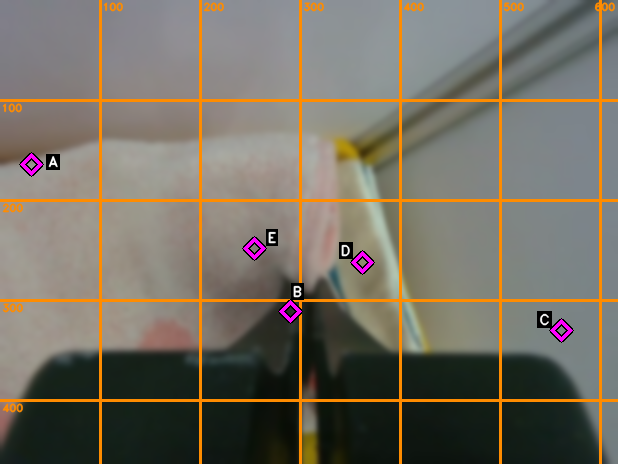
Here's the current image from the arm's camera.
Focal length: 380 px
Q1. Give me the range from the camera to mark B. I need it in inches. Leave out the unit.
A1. 4.1

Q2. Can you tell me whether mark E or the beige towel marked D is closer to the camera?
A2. mark E

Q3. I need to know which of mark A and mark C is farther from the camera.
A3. mark C

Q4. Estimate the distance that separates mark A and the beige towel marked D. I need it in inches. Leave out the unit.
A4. 9.2

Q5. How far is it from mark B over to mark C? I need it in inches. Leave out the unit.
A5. 9.8

